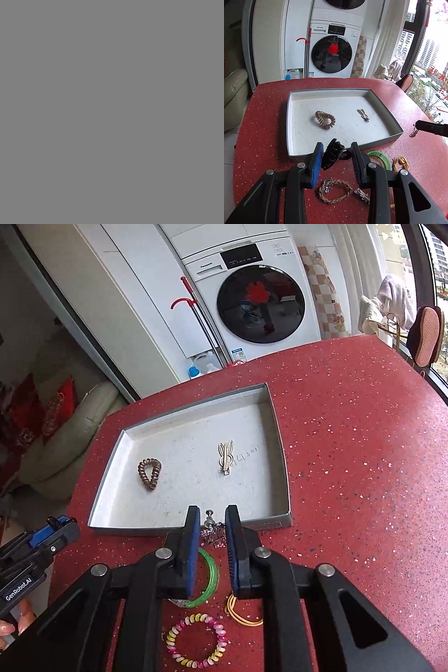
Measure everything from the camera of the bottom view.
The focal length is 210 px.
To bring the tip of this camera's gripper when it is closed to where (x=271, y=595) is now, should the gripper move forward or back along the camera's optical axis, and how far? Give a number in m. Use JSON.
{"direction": "back", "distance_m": 0.076}

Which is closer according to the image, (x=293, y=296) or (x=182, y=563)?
(x=182, y=563)

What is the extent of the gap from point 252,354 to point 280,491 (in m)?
1.182

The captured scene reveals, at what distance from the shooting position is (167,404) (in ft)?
1.504

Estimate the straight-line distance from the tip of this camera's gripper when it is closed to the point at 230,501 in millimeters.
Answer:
122

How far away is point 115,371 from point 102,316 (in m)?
0.336

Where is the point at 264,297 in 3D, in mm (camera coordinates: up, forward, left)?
(824, 932, -234)

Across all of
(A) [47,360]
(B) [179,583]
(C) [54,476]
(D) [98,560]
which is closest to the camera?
(B) [179,583]

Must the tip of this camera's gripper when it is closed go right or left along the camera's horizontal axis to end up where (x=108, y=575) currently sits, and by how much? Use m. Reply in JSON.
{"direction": "left", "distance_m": 0.033}

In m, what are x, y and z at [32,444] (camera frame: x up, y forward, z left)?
(0.055, 1.163, 1.501)

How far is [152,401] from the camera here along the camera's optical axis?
0.497m

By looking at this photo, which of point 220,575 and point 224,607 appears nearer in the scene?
point 224,607

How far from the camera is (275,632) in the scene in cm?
3.7

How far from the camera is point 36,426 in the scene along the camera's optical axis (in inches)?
51.66

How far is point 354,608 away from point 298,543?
15.8 centimetres

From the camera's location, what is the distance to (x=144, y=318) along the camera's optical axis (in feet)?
2.712

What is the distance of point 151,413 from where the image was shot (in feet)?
1.514

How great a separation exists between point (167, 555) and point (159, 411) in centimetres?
41.8

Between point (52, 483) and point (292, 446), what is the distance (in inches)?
57.17

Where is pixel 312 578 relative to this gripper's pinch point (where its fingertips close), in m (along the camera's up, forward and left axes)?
(-0.003, -0.066, -0.040)

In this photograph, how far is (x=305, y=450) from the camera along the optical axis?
25.6 cm

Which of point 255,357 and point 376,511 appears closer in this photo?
point 376,511

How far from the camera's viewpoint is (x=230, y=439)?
1.014ft

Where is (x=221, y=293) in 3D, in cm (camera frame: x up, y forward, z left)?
(83.6, 92.2, -0.3)

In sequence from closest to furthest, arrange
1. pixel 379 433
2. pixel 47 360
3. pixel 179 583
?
pixel 179 583 < pixel 379 433 < pixel 47 360

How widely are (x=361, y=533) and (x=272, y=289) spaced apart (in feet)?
3.927

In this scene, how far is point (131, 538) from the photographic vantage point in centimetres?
26.4
